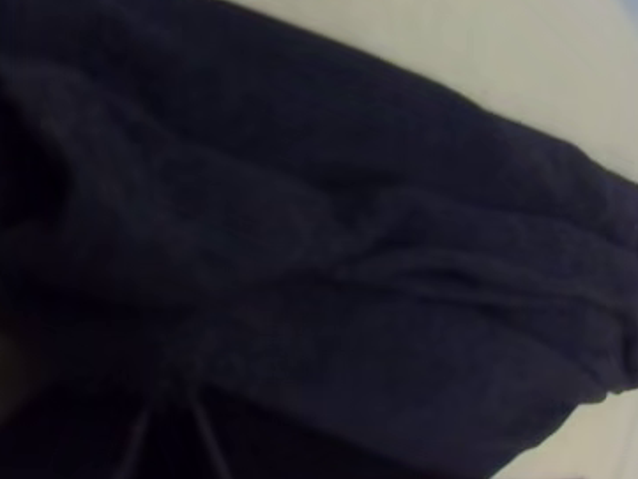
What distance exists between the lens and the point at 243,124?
6.15 inches

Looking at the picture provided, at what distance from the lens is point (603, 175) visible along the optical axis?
0.371 metres

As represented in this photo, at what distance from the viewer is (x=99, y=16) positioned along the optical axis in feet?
0.408

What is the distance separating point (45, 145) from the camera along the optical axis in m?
0.114

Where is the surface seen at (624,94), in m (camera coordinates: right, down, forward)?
(0.276, -0.122, 0.480)

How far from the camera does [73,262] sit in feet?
0.384

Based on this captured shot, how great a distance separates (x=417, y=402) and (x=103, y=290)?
0.468ft

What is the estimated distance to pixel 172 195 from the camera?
0.452 ft

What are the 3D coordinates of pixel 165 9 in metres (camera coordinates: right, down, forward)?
(-0.036, -0.057, 0.138)

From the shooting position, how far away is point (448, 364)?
0.236 meters

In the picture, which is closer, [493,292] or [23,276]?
[23,276]

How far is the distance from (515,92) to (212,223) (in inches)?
8.26

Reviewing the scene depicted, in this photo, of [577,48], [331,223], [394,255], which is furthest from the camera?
[577,48]

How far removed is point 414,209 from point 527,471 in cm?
24.6

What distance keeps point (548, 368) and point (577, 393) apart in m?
0.064

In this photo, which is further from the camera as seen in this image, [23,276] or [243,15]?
[243,15]

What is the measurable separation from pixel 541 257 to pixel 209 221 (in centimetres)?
19.4

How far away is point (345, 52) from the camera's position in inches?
7.22

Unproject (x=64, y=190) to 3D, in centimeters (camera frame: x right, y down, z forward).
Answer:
(-5.1, -1.0, 11.6)

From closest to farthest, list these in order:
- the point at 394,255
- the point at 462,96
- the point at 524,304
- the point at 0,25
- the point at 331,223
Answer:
the point at 0,25, the point at 331,223, the point at 394,255, the point at 462,96, the point at 524,304

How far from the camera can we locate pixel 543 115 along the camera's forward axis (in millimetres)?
327

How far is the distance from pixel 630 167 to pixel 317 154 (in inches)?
17.00
